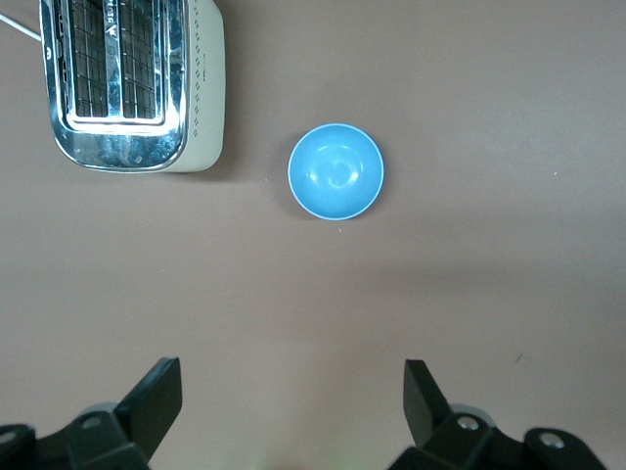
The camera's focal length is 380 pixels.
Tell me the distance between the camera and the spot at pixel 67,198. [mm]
601 millimeters
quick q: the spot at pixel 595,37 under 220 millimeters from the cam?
no
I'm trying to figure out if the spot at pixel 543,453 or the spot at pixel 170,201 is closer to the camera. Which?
the spot at pixel 543,453
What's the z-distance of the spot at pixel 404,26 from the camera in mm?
547 millimeters
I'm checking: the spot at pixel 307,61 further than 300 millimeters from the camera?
yes
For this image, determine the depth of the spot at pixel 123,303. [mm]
628 millimeters
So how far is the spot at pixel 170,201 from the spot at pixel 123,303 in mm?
192 millimeters
